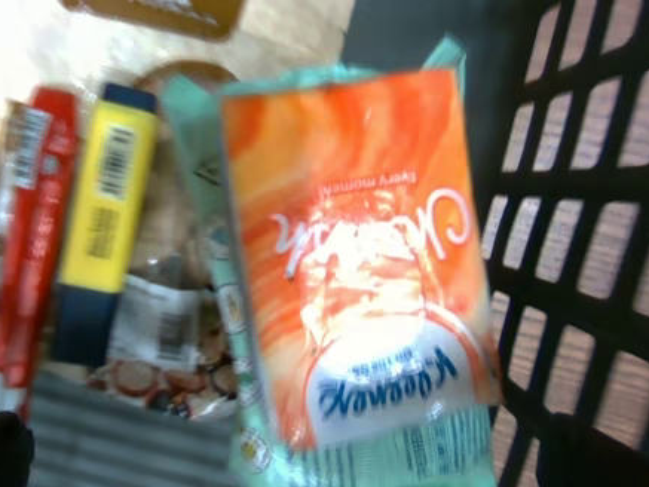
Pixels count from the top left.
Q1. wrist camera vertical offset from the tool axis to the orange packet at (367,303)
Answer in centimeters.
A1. Up by 2.0 cm

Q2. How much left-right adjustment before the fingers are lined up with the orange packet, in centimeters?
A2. Right by 2.0 cm

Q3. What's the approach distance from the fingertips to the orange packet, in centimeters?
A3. 1.9 cm

